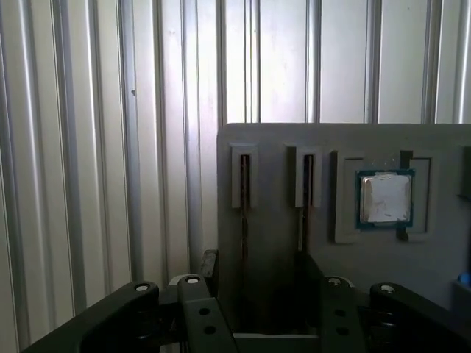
how wide would u say the square silver processor chip is
(Unit: m)
I'd put it at 0.031 meters.
The square silver processor chip — depth? (Unit: m)
The square silver processor chip sits about 0.176 meters away.
